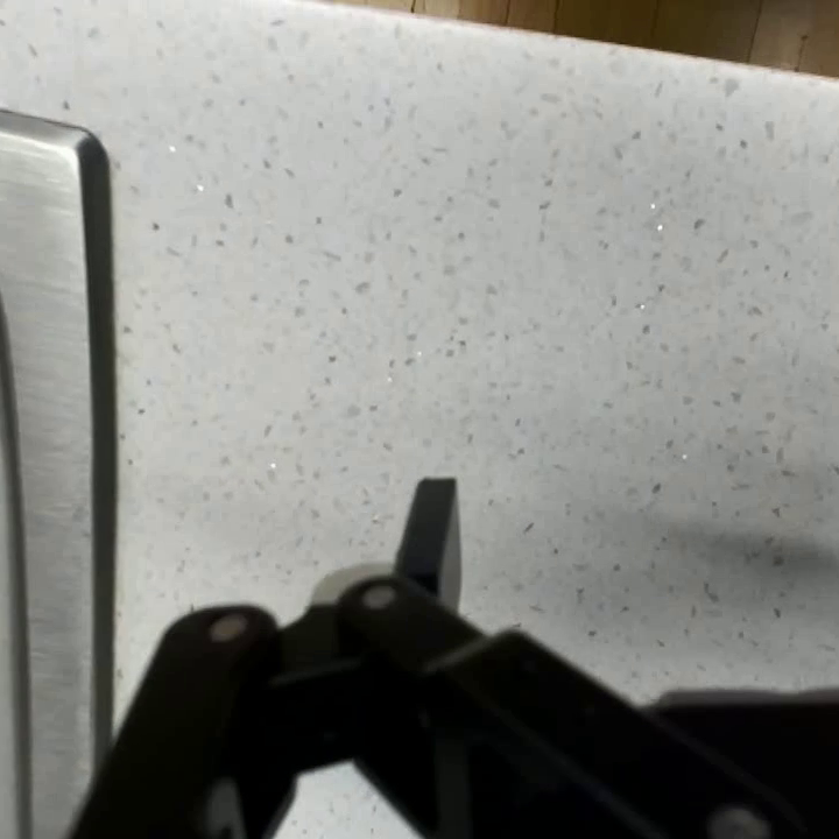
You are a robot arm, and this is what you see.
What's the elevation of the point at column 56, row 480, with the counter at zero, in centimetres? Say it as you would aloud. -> Zero centimetres.
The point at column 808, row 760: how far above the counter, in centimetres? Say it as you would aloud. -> Sixteen centimetres.
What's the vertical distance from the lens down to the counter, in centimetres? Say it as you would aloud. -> Twenty-three centimetres.
